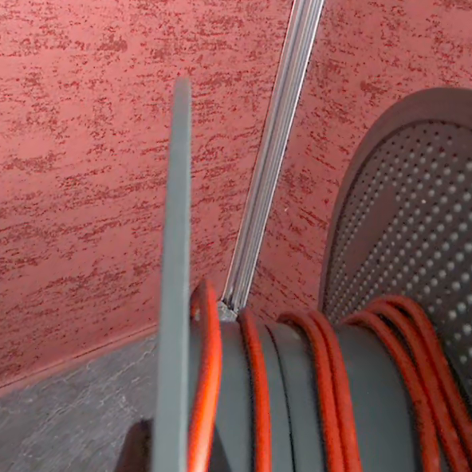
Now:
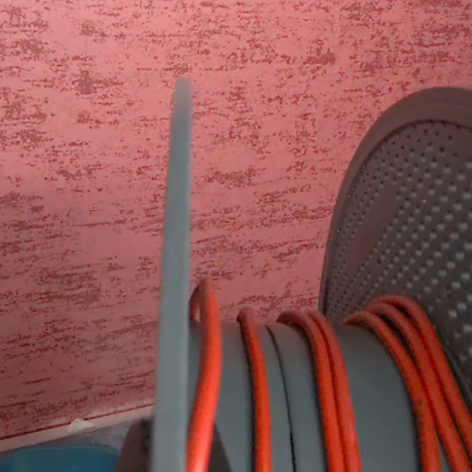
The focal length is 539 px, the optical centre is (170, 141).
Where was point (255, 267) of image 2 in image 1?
[61, 250]
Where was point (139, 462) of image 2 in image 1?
on the gripper
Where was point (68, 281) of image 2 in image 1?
out of view
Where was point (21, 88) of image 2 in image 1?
out of view
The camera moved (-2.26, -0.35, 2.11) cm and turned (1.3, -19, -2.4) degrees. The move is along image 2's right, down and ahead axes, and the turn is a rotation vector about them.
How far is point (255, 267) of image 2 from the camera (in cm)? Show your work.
Match in image 1: (61, 250)
Lens distortion: small, but non-square pixels can throw off triangulation
Depth by eye: about 72.9 cm
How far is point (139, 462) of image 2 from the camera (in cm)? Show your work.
Match in image 1: it moves with the camera, so can't triangulate
Depth by eye: about 8.1 cm
